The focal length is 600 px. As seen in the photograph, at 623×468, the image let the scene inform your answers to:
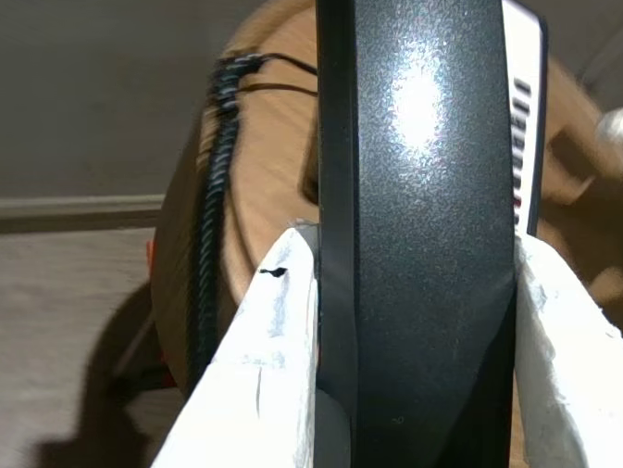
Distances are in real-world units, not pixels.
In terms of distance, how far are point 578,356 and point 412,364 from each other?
2.5cm

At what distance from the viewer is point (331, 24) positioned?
101mm

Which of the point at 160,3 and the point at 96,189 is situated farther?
the point at 96,189

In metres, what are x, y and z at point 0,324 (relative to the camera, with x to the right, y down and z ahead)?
(-0.397, 0.118, 0.796)

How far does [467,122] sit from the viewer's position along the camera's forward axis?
3.81 inches

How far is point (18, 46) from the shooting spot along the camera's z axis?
0.551 m

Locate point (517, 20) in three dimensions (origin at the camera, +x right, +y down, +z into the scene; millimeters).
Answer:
(151, -154, 435)

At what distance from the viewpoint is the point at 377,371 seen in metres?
0.090

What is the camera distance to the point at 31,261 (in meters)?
0.839

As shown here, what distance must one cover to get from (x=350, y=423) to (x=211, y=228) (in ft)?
0.797

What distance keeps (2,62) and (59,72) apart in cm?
5.0

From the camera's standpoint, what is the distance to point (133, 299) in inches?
34.67

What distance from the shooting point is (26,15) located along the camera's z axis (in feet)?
1.713

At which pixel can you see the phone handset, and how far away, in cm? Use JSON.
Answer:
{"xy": [423, 213], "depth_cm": 9.3}

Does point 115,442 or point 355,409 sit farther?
point 115,442

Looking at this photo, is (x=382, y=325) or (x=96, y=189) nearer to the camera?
(x=382, y=325)

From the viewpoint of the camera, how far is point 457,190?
0.310 feet

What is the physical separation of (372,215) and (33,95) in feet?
2.014
